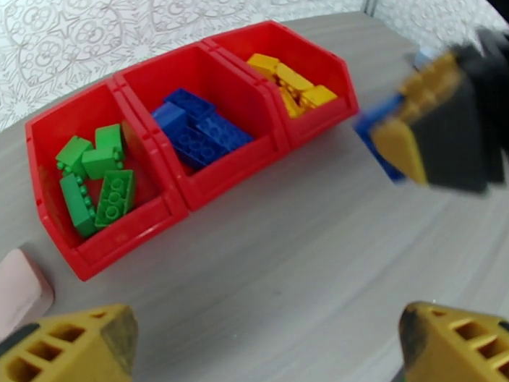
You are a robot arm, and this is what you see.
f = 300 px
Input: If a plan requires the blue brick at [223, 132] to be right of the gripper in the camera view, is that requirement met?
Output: no
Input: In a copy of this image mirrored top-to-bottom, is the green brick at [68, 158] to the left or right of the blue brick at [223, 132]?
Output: left
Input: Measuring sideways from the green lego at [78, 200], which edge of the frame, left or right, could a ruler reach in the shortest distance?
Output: left
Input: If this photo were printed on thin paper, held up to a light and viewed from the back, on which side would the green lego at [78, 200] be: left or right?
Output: right
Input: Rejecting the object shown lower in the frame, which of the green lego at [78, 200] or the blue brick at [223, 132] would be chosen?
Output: the blue brick
